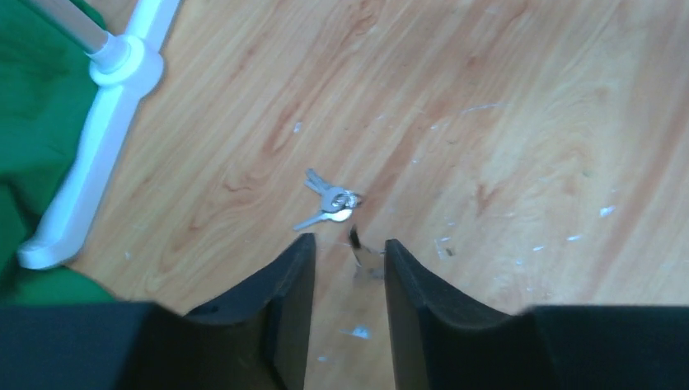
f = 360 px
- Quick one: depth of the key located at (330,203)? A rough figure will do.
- Approx. 0.25 meters
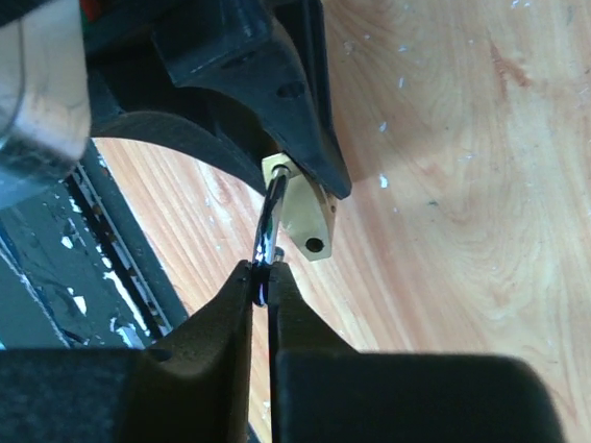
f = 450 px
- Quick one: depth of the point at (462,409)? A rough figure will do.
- Approx. 0.03 meters
